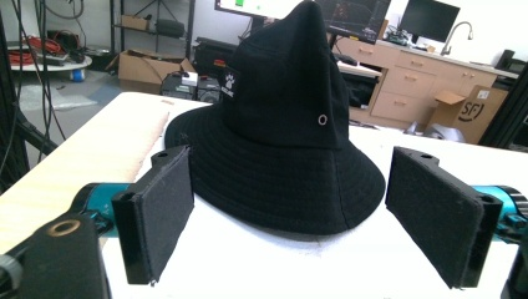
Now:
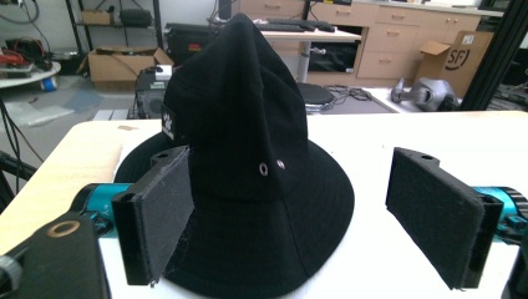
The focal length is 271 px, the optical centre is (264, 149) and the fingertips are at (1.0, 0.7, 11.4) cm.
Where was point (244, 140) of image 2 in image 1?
[306, 95]
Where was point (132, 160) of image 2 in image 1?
[175, 127]
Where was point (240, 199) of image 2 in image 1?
[296, 146]
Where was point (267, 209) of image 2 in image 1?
[321, 155]
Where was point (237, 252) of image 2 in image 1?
[289, 189]
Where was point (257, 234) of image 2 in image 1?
[308, 176]
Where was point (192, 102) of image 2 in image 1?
[261, 61]
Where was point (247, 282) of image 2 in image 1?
[296, 214]
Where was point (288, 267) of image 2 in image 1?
[333, 210]
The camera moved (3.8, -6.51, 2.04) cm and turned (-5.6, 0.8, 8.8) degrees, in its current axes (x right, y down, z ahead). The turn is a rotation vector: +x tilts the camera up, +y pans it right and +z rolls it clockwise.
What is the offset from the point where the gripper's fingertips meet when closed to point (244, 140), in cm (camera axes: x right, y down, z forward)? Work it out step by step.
Same point in image 1: (306, 95)
Lens distortion: small
With the camera's turn undone = (306, 95) rotated by (5.6, -0.8, -8.8) degrees = (292, 61)
Parallax in y = 61 - 140 = -79 px
Pixels from centre = 61 - 149 = -88 px
Depth = (focal length * move down - pixels from centre * move ahead) / parallax = (271 * (-6.51) - (-88) * 2.04) / (-79) = (-1764.21 - (-179.52)) / (-79) = -1584.69 / (-79) = 20.1 cm
Right of the camera = (x - centre x) * depth / focal length = (244 - 264) * 20.1 / 271 = -1.5 cm
Down from the camera = (y - centre y) * depth / focal length = (140 - 149) * 20.1 / 271 = -0.7 cm
Offset = (right, down, depth) - fingertips = (-1.5, -0.7, 20.1) - (1.0, 0.7, 11.4) = (-2.5, -1.4, 8.7) cm
Is that point where the fingertips would close? no
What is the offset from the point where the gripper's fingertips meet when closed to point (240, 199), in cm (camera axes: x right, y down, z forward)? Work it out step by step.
Same point in image 1: (296, 146)
Lens distortion: small
With the camera's turn undone = (296, 146) rotated by (5.6, -0.8, -8.8) degrees = (290, 115)
Parallax in y = 115 - 199 = -84 px
Pixels from centre = 115 - 149 = -34 px
Depth = (focal length * move down - pixels from centre * move ahead) / parallax = (271 * (-6.51) - (-34) * 2.04) / (-84) = (-1764.21 - (-69.36)) / (-84) = -1694.85 / (-84) = 20.2 cm
Right of the camera = (x - centre x) * depth / focal length = (240 - 264) * 20.2 / 271 = -1.8 cm
Down from the camera = (y - centre y) * depth / focal length = (199 - 149) * 20.2 / 271 = 3.7 cm
Offset = (right, down, depth) - fingertips = (-1.8, 3.7, 20.2) - (1.0, 0.7, 11.4) = (-2.8, 3.0, 8.8) cm
Is that point where the fingertips would close? no
